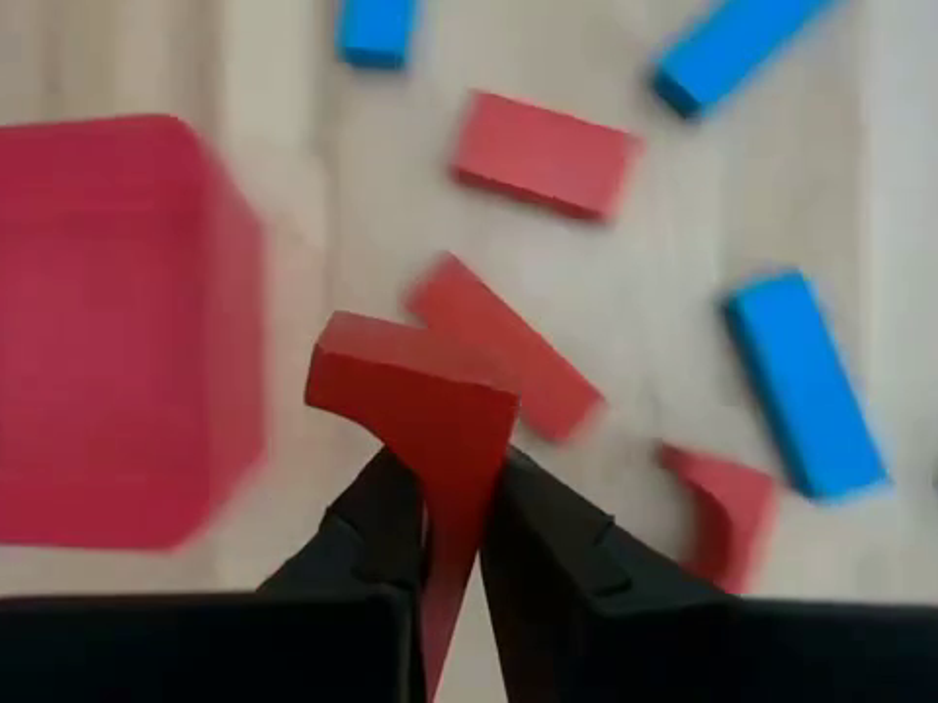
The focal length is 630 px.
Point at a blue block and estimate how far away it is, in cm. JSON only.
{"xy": [780, 334], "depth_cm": 20.8}
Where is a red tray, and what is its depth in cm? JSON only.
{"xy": [16, 264], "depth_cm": 25.7}
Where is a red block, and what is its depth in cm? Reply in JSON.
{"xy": [538, 155], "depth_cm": 21.9}
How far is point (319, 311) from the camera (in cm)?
24.2
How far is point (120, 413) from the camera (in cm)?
25.1
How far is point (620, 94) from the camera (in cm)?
22.9
